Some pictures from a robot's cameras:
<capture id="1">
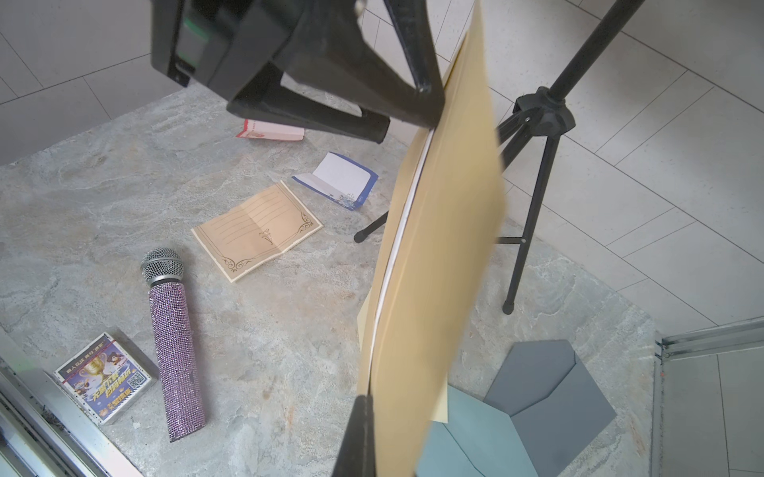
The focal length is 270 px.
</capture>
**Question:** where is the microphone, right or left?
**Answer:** left

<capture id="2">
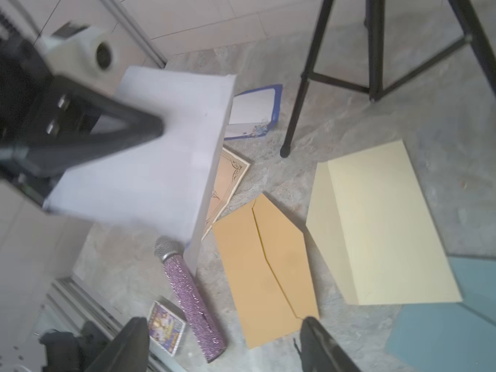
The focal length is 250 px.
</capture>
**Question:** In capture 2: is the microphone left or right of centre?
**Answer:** left

